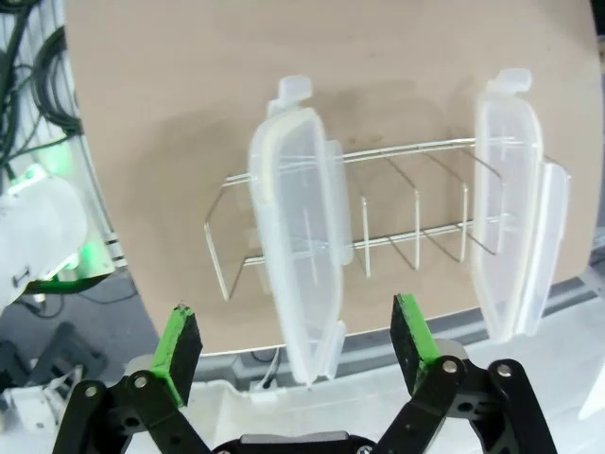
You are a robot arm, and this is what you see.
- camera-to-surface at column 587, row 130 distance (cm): 29.9
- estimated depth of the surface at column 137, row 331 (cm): 150.7
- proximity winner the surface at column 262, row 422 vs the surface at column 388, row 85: surface at column 388, row 85
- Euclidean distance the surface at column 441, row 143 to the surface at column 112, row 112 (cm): 32.3
